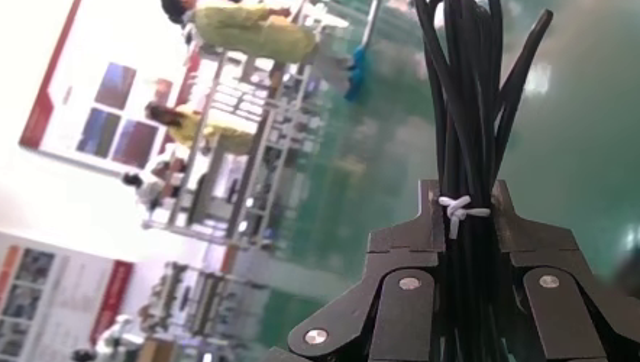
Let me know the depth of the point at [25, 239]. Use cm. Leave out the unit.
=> 589.4
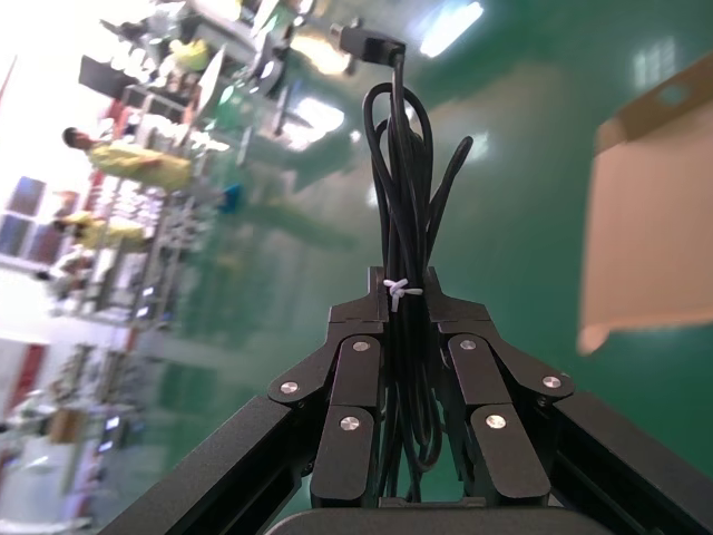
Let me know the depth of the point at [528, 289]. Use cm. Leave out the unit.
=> 64.9
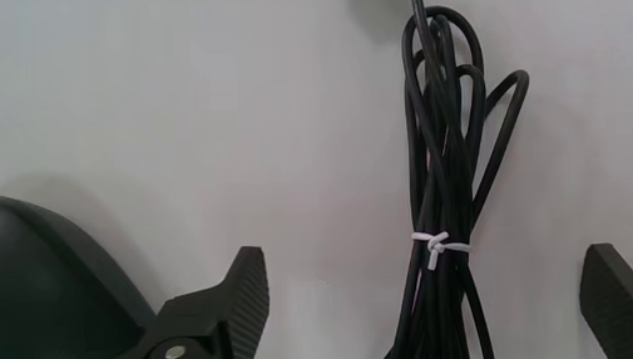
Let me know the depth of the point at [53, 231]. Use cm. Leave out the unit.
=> 19.3
